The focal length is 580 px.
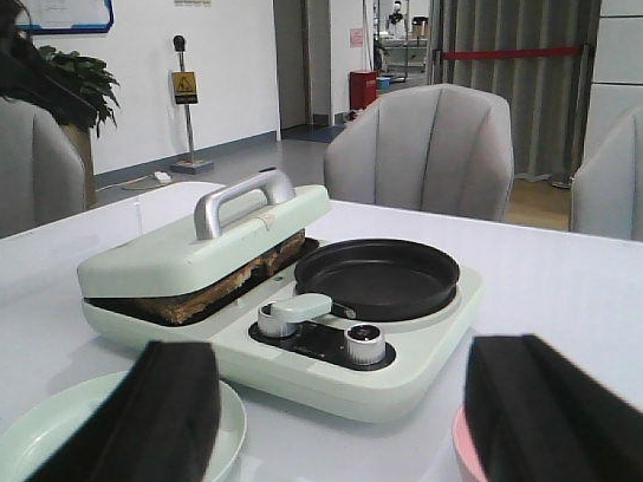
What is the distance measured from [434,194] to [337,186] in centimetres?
24.7

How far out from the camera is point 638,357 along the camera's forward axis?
1.842 ft

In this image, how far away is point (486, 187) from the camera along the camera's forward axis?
4.253 feet

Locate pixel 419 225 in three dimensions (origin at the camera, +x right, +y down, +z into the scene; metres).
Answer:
(0.158, -0.026, 0.941)

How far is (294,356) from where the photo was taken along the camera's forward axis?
467 millimetres

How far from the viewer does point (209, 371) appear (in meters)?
0.10

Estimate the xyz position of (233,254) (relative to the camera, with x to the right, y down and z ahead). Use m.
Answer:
(-0.080, 0.012, 0.531)

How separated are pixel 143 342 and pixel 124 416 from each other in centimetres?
48.2

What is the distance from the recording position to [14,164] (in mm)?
1483

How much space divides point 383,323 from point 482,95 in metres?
1.04

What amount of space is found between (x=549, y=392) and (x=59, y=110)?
1.605 ft

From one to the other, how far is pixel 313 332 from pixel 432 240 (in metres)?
0.42

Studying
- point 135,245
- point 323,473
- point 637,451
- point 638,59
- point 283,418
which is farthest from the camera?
point 638,59

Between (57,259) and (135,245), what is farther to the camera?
(57,259)

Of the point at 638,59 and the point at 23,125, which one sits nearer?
the point at 23,125

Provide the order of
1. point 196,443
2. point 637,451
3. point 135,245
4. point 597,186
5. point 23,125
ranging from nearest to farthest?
1. point 637,451
2. point 196,443
3. point 135,245
4. point 597,186
5. point 23,125

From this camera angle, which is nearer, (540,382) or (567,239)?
(540,382)

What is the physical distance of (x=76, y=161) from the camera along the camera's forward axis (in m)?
1.48

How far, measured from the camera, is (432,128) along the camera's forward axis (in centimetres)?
146.0

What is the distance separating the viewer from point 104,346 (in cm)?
61.3

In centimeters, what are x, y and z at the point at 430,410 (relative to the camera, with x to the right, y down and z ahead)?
(9.2, 14.2, 49.2)

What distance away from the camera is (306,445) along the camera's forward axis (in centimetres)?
45.7

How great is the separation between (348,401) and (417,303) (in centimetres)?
11.9
